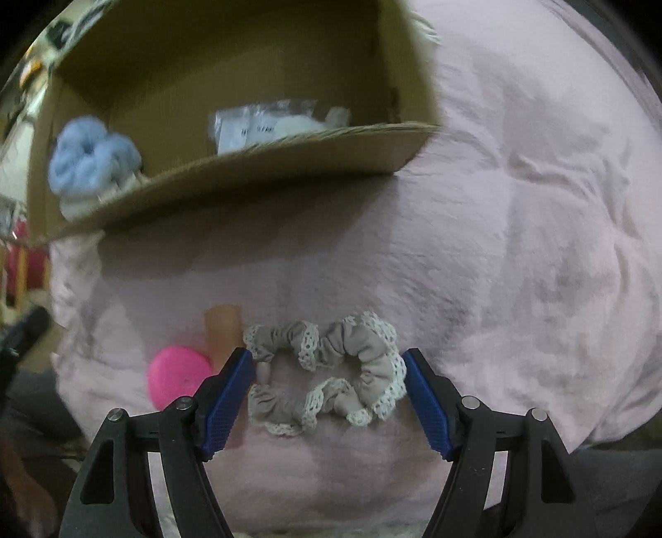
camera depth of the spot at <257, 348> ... 12 cm
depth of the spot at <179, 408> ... 7 cm
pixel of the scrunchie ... <327, 373>
